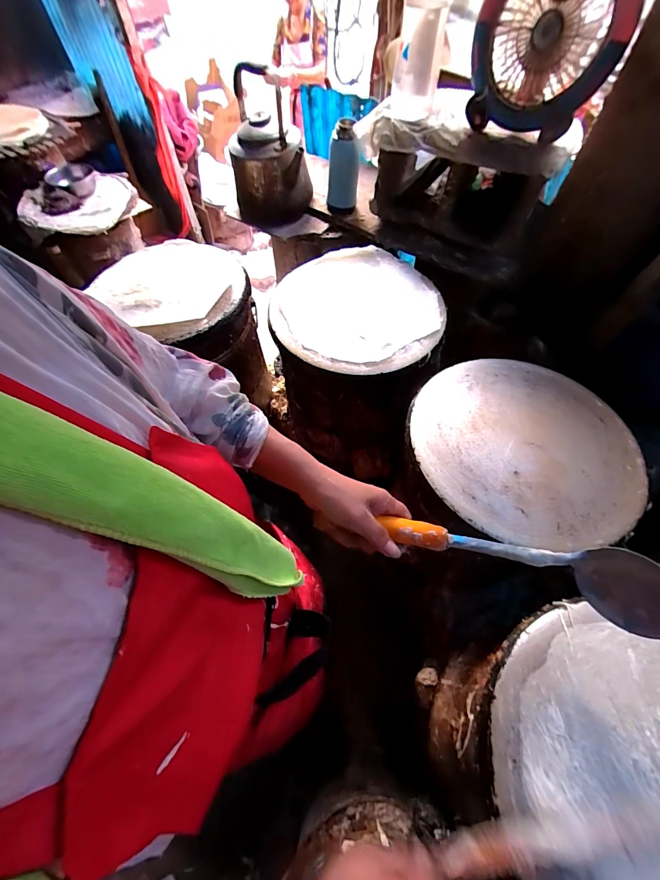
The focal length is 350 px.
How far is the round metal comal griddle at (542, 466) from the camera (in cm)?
58.1
